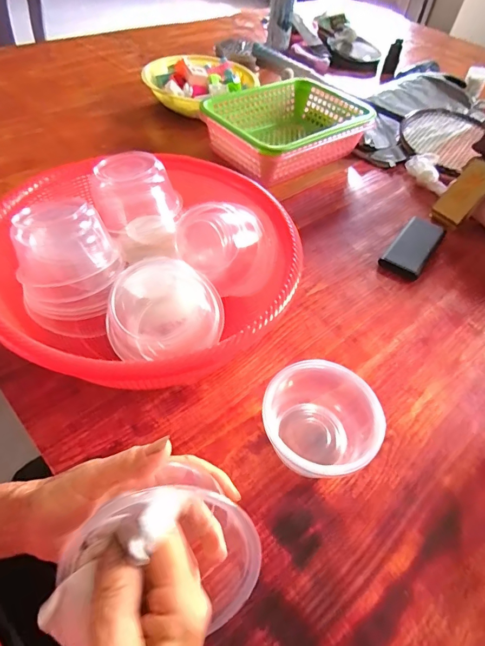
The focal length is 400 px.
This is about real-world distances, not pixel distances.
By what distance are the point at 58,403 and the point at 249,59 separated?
3.524 ft

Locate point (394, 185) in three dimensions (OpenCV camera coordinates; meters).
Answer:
(0.300, -0.271, 0.798)

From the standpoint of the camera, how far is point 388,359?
52.1cm

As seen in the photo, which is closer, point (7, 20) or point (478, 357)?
point (478, 357)

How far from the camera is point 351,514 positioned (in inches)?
15.65

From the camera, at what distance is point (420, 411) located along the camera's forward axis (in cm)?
47.5

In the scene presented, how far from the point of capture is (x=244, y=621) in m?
0.334

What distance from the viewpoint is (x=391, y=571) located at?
1.207 feet

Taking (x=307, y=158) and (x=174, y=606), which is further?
(x=307, y=158)

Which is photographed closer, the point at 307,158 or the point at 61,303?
the point at 61,303

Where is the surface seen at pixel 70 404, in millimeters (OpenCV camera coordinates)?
(-191, 91, 446)

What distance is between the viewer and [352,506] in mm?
402

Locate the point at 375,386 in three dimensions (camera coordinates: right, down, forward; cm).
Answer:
(16.3, 7.8, 49.4)

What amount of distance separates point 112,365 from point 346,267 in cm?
41.2

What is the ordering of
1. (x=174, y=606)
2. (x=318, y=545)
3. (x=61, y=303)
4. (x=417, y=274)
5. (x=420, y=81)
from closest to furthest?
1. (x=174, y=606)
2. (x=318, y=545)
3. (x=61, y=303)
4. (x=417, y=274)
5. (x=420, y=81)

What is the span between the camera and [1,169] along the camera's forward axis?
0.729m

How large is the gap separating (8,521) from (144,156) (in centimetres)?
41.7

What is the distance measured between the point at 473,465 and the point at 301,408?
0.637ft

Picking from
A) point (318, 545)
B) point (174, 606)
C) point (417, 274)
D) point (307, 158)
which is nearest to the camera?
point (174, 606)

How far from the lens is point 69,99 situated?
93.1cm

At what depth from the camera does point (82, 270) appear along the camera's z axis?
1.389ft

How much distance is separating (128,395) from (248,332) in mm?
174

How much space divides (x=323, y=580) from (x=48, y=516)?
24.6 centimetres
